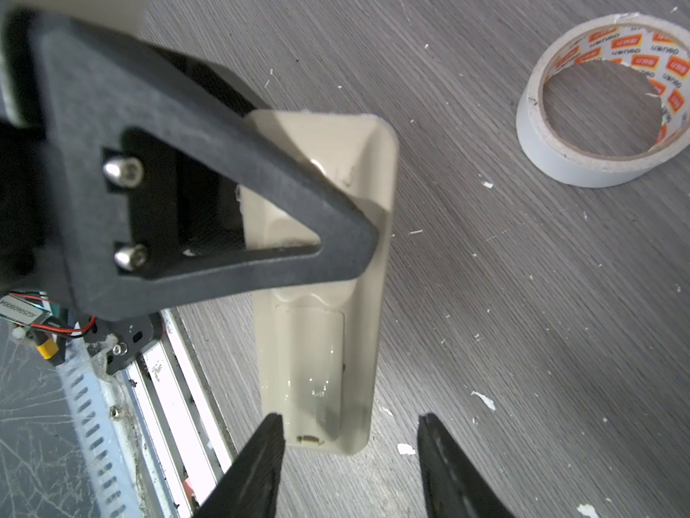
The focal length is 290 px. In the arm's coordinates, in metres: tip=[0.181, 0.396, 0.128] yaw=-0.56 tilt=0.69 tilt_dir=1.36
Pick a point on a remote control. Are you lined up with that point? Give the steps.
Remote control: at (320, 350)
Where the gripper would land if lowered straight down: (360, 412)
Error right in the image ≈ -0.010 m
Error up in the image ≈ 0.023 m
Image right, in the arm's axes = (cos(yaw), sin(yaw)) = (cos(-0.56), sin(-0.56)) = (0.847, -0.531)
Image up, in the arm's axes = (-sin(yaw), cos(yaw)) = (0.531, 0.847)
Move = error right * image right + error up * image up = -0.010 * (0.847, -0.531) + 0.023 * (0.531, 0.847) = (0.004, 0.025) m
New position = tip + move = (0.181, 0.396) + (0.004, 0.025) = (0.185, 0.421) m
Distance to move = sqrt(0.004^2 + 0.025^2) = 0.025 m
Lined up (within 0.02 m)? 0.025 >= 0.02, so no
